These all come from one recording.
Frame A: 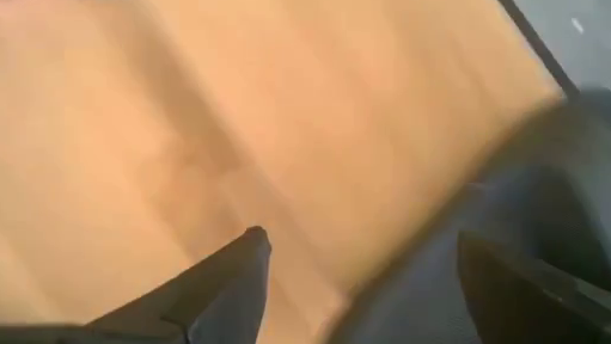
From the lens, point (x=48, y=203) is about 301 millimetres away.
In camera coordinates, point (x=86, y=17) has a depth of 340 millimetres.
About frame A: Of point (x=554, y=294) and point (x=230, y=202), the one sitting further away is point (x=230, y=202).
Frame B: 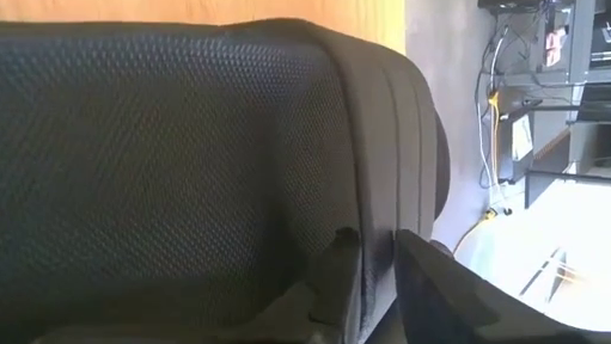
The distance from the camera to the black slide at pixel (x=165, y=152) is 93 millimetres.
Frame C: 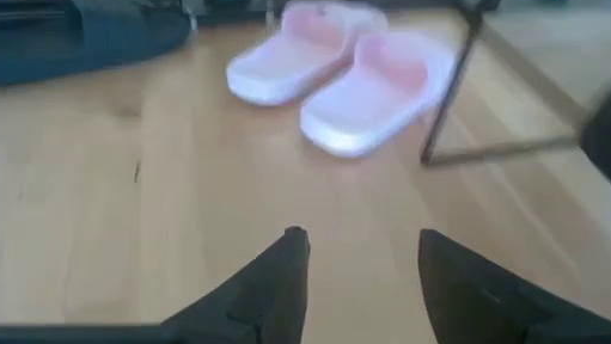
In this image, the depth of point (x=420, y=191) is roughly 343 millimetres.
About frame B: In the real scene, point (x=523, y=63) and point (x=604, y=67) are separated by 469 millimetres, point to point.
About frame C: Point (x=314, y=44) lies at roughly 473 millimetres from the camera.
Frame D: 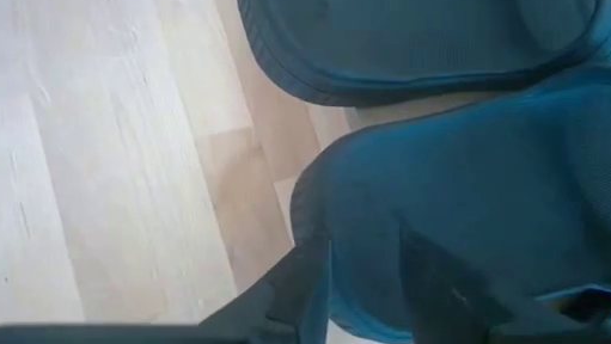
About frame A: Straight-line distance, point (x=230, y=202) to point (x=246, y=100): 92 millimetres.
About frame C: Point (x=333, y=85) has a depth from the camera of 406 millimetres.
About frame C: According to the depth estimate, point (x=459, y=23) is 600 millimetres from the camera.
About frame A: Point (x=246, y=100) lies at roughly 353 millimetres from the camera.
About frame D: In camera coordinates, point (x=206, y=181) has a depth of 291 millimetres.
